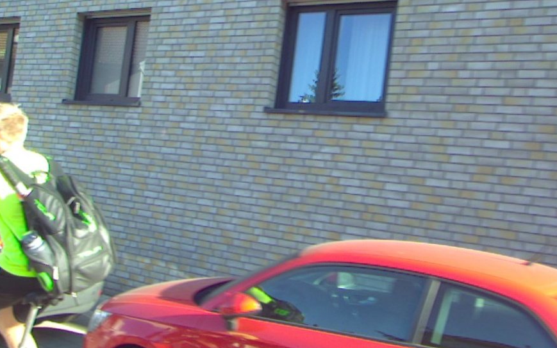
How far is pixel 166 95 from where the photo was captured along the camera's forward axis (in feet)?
26.3

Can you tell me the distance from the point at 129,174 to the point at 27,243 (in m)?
5.53

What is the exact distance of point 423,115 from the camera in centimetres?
654

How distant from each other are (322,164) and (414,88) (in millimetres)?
1202

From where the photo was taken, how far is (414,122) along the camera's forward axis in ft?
21.6

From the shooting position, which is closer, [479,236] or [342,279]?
[342,279]

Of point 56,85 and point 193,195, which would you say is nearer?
point 193,195

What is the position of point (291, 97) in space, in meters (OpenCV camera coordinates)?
(0.15, -0.89, 7.79)

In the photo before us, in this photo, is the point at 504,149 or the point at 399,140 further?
the point at 399,140

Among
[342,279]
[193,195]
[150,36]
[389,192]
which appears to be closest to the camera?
[342,279]

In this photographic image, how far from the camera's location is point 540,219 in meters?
5.96

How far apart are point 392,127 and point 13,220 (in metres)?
4.64

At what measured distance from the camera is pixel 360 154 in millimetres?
6808

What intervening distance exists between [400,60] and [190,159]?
273 cm

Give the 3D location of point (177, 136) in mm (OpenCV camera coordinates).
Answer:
(-1267, -456, 7865)

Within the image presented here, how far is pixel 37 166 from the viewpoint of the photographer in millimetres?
2742

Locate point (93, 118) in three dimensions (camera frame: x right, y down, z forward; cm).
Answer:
(-257, -75, 858)

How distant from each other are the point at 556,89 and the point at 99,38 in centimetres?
626

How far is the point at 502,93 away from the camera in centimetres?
622

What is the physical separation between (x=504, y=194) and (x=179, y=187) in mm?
3729

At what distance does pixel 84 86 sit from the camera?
29.8 feet

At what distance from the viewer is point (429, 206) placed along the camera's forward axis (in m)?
6.40

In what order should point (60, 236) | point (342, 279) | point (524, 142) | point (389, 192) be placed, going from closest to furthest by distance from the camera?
point (60, 236) → point (342, 279) → point (524, 142) → point (389, 192)
